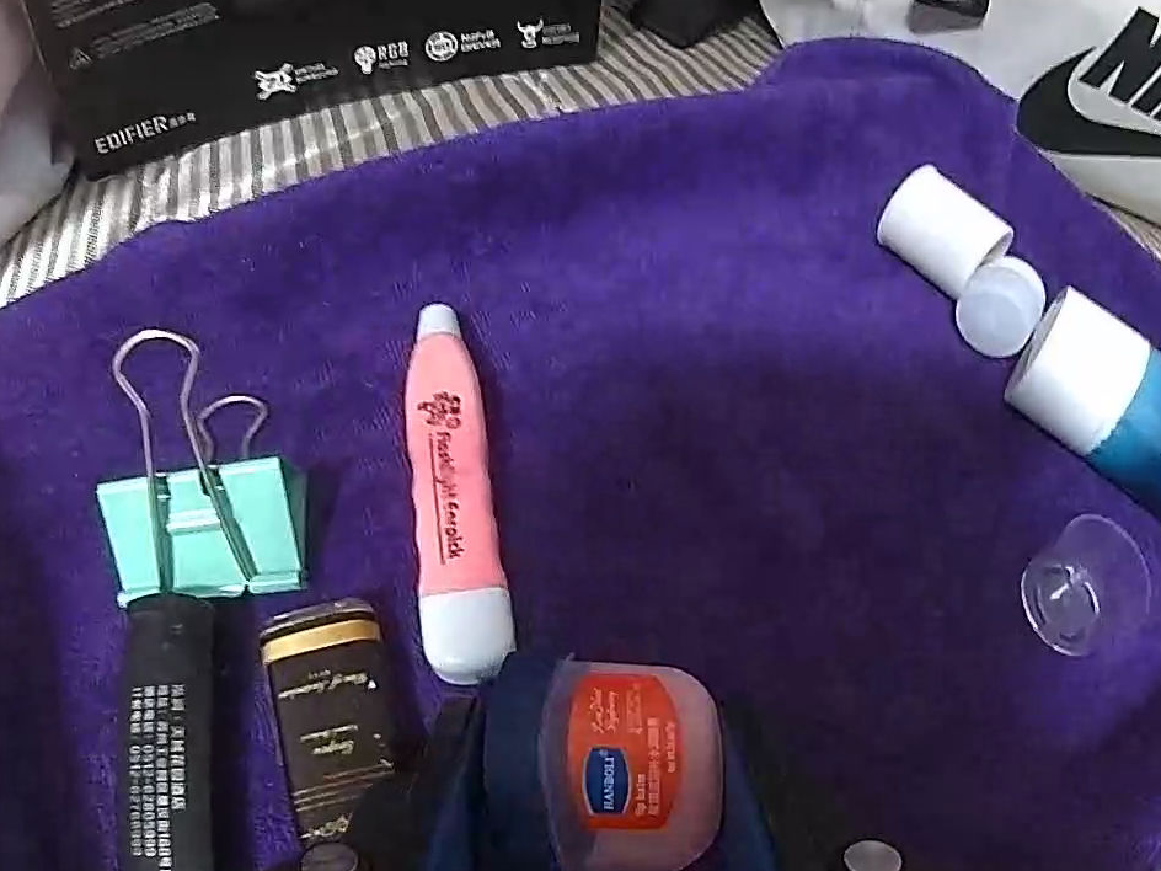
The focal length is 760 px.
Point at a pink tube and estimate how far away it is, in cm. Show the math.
Pixel: (455, 498)
Endpoints: (412, 500), (492, 489)
Apparent size = sqrt((492 - 412)**2 + (500 - 489)**2) = 81 px
Actual size ~ 1.5 cm
Depth = focal length * actual size / apparent size = 760 * 1.5 / 81 = 14.1 cm
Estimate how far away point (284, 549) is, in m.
0.137
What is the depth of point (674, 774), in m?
0.108
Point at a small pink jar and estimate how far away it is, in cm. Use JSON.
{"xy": [635, 767], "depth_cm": 10.8}
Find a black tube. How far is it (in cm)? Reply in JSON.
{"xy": [167, 757], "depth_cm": 11.3}
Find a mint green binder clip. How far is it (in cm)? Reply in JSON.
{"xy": [202, 523], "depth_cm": 13.2}
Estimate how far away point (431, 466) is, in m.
0.145
